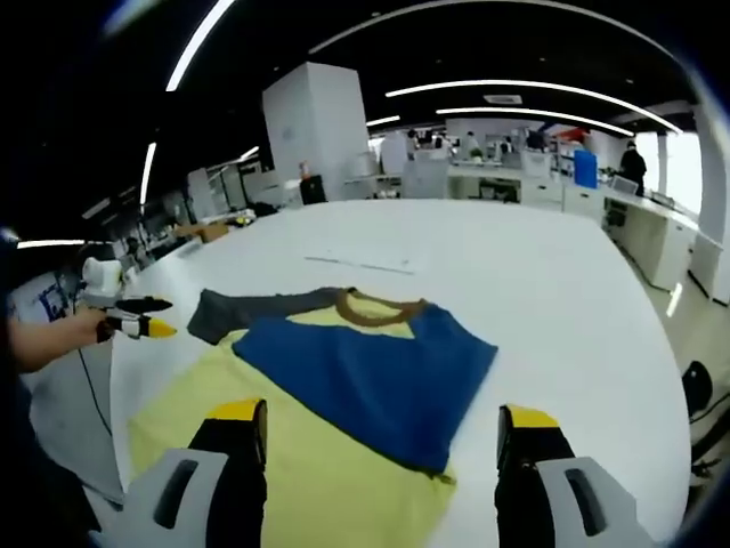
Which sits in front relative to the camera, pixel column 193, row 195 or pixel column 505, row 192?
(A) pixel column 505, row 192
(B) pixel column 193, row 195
(A) pixel column 505, row 192
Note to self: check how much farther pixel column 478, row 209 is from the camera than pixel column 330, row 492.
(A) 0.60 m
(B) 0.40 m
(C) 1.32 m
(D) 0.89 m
(A) 0.60 m
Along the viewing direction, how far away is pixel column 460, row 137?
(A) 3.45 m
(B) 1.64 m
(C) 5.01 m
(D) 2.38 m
(C) 5.01 m
